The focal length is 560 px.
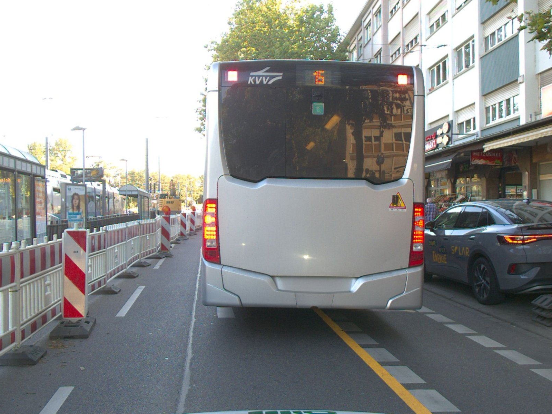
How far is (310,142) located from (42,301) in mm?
3427

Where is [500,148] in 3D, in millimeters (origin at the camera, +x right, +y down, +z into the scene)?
(8217, -2031, 20583)

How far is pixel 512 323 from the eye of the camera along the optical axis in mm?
7696

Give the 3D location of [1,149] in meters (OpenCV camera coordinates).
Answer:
(-6.46, -1.28, 12.95)

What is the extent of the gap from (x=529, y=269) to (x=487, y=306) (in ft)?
2.89

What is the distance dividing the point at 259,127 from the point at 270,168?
1.49 ft

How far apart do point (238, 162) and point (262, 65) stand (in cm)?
105

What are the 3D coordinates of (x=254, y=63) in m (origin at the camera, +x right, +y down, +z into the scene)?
(-0.23, -1.50, 6.08)

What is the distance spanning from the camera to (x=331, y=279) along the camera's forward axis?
615 centimetres

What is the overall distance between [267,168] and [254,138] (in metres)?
0.35

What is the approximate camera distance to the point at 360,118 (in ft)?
19.9

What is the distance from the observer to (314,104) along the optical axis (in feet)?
19.9

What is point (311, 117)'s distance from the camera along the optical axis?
610 centimetres

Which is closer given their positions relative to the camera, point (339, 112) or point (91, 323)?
point (339, 112)

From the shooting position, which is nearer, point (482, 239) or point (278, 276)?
point (278, 276)

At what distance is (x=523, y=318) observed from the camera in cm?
781

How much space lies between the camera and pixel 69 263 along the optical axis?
21.8ft

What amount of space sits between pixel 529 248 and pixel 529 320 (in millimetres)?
1077

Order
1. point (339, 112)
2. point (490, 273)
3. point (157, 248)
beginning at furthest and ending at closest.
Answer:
point (157, 248) > point (490, 273) > point (339, 112)

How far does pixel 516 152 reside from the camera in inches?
813

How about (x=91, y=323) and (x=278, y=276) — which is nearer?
(x=278, y=276)

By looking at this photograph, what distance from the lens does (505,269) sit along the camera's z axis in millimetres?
8448

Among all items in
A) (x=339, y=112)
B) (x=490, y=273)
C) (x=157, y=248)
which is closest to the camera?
(x=339, y=112)
